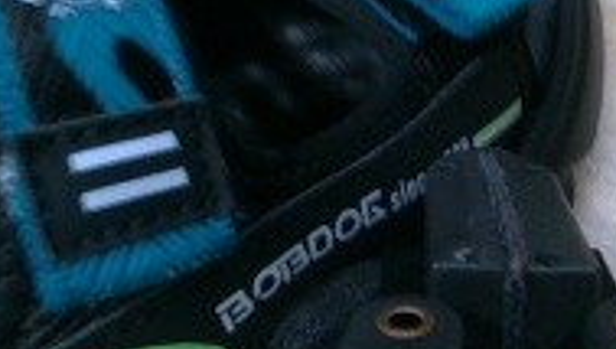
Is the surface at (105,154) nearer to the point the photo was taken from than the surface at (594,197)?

Yes.

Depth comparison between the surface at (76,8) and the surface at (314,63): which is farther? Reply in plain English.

My answer is the surface at (314,63).

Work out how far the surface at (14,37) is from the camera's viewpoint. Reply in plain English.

Looks like 7.2 centimeters.

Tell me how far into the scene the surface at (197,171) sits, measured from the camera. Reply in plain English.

Approximately 7.5 centimeters.

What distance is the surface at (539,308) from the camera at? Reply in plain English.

Around 7.1 centimeters.

